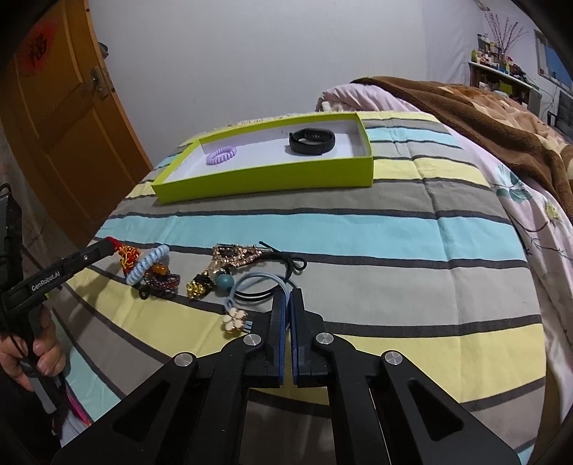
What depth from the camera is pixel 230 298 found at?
15.3 centimetres

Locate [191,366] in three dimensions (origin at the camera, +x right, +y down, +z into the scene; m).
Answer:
(-0.032, 0.043, 0.061)

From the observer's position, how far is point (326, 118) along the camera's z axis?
0.968 ft

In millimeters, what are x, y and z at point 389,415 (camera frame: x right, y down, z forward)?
(33, 55, 47)

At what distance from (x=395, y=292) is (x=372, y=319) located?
0.083 feet

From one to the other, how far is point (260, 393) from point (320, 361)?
0.065 meters

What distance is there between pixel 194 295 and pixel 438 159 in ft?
0.995

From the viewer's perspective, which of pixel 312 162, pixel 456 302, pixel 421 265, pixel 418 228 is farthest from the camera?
pixel 312 162

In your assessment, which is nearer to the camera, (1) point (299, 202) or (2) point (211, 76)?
(1) point (299, 202)

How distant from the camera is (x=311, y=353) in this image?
7.4 cm

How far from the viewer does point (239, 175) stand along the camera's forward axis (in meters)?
0.222

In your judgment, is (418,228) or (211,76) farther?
(211,76)

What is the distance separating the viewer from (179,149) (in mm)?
453

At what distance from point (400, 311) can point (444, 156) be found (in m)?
0.222

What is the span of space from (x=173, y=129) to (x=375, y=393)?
58.32 inches

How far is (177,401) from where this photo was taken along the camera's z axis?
0.150ft

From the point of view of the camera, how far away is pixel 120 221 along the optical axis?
28.8cm

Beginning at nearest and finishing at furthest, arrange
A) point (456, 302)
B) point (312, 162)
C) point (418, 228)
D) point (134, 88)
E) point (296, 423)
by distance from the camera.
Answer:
1. point (296, 423)
2. point (456, 302)
3. point (418, 228)
4. point (312, 162)
5. point (134, 88)

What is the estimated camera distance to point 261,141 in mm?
339

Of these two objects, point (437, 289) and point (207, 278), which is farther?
point (207, 278)

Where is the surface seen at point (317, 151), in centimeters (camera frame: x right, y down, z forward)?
(4.1, -11.2, 26.1)

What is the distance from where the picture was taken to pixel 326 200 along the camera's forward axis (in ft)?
0.673
